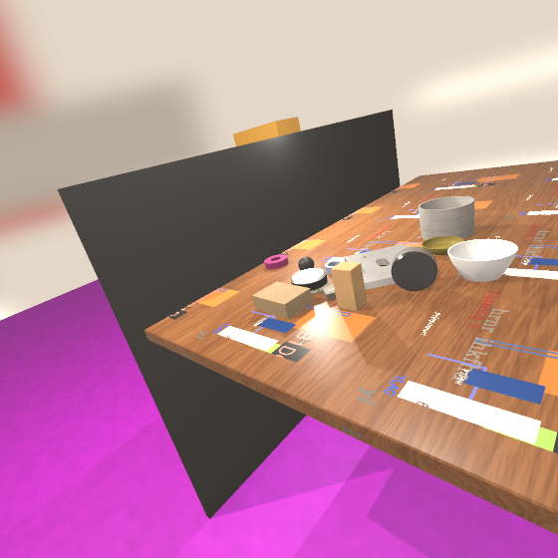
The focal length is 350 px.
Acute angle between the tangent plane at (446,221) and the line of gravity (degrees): 1
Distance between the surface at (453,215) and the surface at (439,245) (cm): 8.1
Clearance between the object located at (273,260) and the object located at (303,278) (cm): 15.9
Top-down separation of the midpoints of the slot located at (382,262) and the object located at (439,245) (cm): 15.7
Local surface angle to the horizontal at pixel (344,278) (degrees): 90
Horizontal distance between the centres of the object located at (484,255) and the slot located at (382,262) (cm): 20.8
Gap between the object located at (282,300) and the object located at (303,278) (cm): 1.3
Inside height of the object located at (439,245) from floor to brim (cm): 1.7
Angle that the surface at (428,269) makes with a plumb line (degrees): 0
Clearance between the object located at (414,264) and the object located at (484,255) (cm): 2.8
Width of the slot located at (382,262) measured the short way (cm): 2.7
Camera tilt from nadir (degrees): 69
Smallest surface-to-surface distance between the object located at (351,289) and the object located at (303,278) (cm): 8.0
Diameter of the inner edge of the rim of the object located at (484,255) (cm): 11.2
